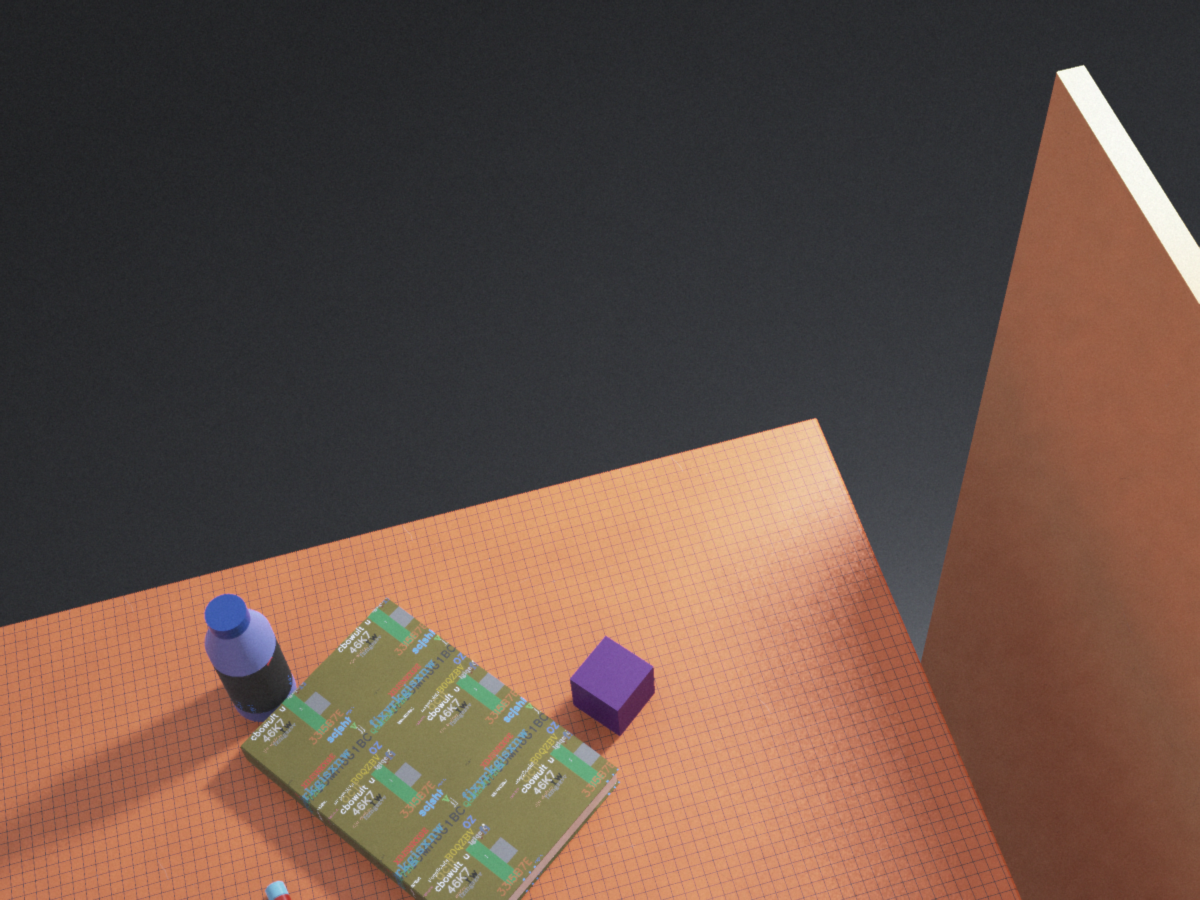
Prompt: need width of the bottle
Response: 0.05 m.

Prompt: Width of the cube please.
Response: 0.06 m.

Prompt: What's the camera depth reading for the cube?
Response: 1.24 m.

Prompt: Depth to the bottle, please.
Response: 1.21 m.

